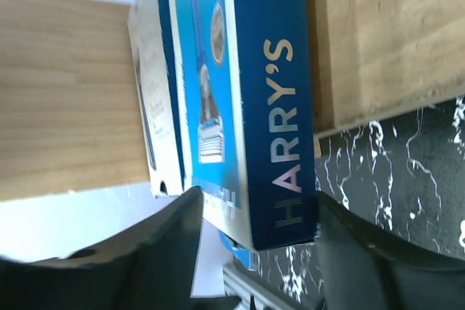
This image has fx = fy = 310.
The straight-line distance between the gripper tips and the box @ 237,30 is 7.5 cm.
